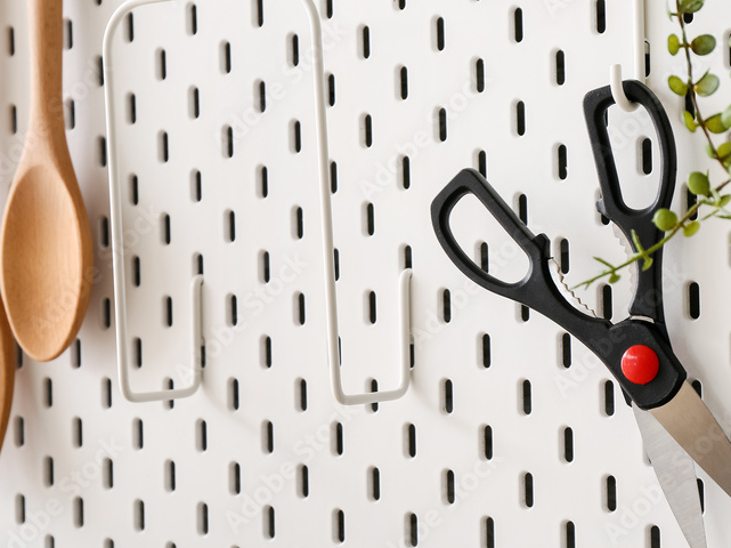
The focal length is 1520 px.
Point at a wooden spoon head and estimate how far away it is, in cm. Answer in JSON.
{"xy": [45, 259], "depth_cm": 76.8}
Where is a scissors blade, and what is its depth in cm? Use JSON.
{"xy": [675, 482], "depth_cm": 65.3}
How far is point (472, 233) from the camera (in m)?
0.706
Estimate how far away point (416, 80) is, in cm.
72.0
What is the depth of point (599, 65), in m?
0.687
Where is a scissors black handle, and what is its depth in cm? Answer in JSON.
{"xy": [551, 295], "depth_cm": 66.5}
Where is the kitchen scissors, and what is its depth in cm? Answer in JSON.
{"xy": [625, 338], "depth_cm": 65.4}
